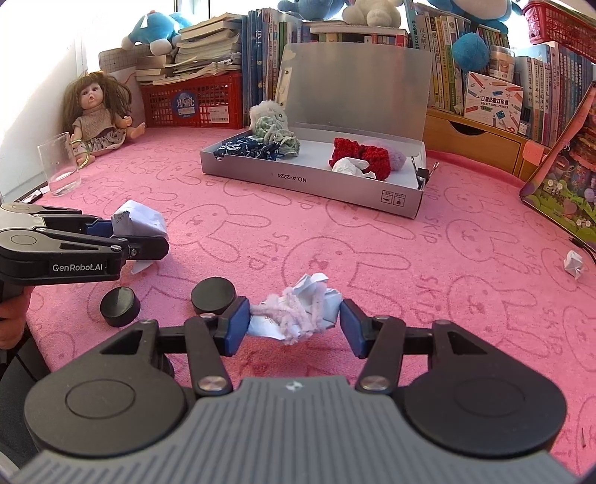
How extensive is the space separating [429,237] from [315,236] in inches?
4.69

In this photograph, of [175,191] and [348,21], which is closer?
[175,191]

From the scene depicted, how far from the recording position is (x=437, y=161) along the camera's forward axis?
1.509 feet

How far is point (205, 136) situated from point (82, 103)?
1.136ft

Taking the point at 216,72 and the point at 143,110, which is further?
the point at 143,110

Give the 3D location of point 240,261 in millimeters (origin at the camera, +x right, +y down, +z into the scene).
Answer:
(-46, 21, 230)

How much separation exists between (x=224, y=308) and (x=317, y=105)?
18.56 inches

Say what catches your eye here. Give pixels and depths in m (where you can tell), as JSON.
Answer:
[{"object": "clear glass", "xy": [59, 169]}, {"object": "doll", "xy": [98, 119], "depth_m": 0.510}]

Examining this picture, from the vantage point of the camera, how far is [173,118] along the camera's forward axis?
2.256 feet

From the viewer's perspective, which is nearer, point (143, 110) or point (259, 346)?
point (259, 346)

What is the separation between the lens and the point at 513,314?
0.173m

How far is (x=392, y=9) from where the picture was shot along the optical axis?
1.346ft

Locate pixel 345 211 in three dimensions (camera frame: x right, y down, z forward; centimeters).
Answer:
(5.5, -2.7, 29.9)

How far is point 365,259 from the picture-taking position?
235mm

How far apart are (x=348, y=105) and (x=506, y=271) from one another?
1.363 ft

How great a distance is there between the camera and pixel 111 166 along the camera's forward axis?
1.470 feet

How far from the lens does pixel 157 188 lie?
354 mm

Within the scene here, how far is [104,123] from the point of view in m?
0.519
